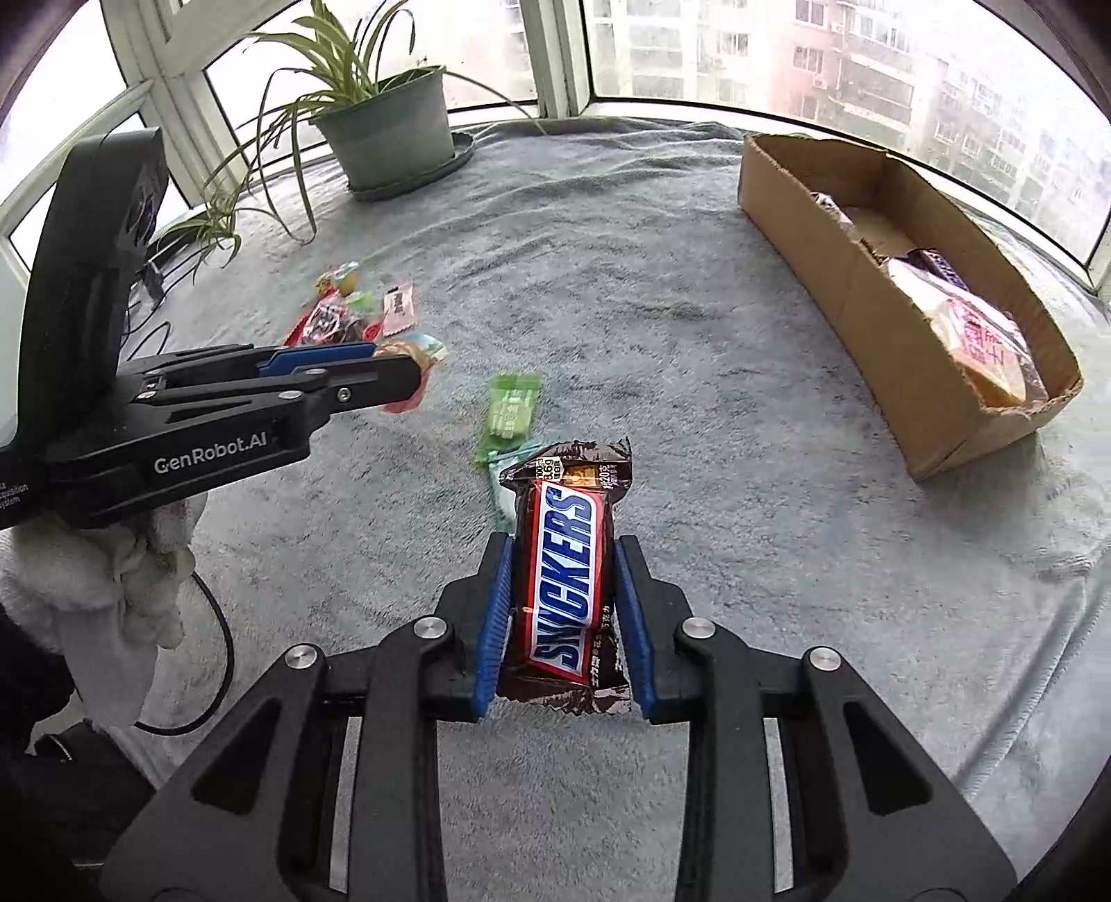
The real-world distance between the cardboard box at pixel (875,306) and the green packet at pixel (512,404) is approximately 18.5 centimeters.
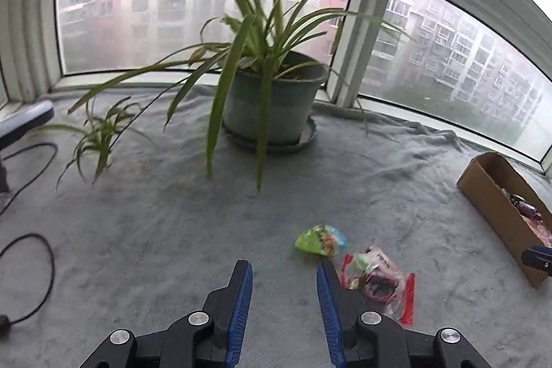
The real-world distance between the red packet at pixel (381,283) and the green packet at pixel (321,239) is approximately 7.3 centimeters.
